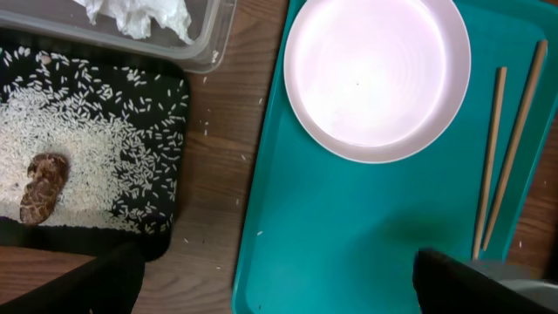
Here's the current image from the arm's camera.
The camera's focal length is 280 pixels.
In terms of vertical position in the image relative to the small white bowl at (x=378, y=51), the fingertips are further down.
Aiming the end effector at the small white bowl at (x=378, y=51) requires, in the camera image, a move up.
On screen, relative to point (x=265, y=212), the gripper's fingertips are lower.
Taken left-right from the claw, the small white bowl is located 4 in right.
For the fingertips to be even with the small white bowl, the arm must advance 9 in.
